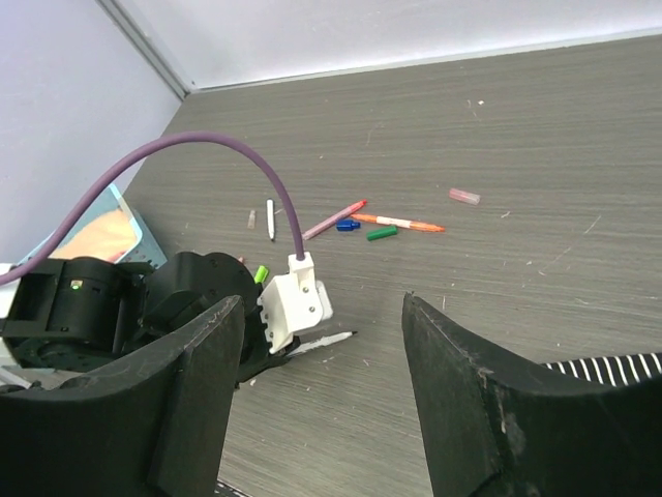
Q: Is the orange pen at pixel (x=412, y=225) outside the sphere of radius 20 cm centered on the gripper fingertips?
a: No
b: Yes
A: b
Q: To come in line with the gripper, should the pink pen at pixel (x=348, y=211) be moved right or left in this photo?
a: left
b: right
A: a
